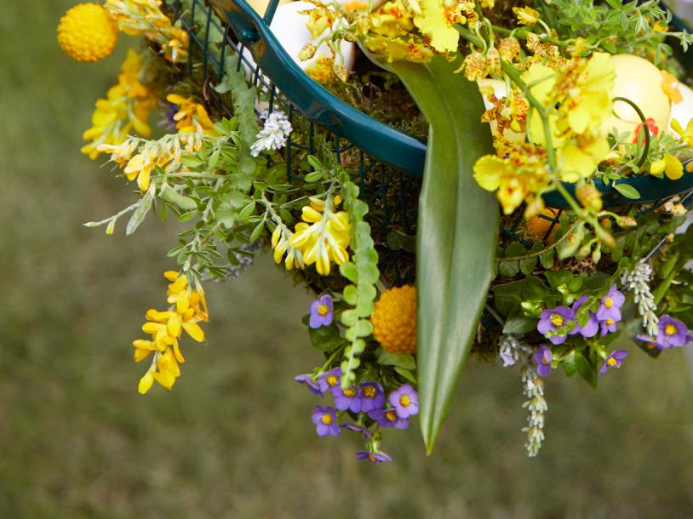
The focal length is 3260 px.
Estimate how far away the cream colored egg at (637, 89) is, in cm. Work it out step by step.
Opposite edges: (630, 54), (630, 134)
Actual size ≈ 3.6 cm
Size in pixels = 134 - 54 = 80 px
Distance from the camera = focal length × actual size / size in pixels = 3260 × 3.6 / 80 = 146.7 cm
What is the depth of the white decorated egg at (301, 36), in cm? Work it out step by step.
Opposite edges: (285, 3), (348, 71)
Actual size ≈ 4.3 cm
Size in pixels = √((348 - 285)² + (71 - 3)²) = 93 px
Distance from the camera = focal length × actual size / size in pixels = 3260 × 4.3 / 93 = 150.7 cm
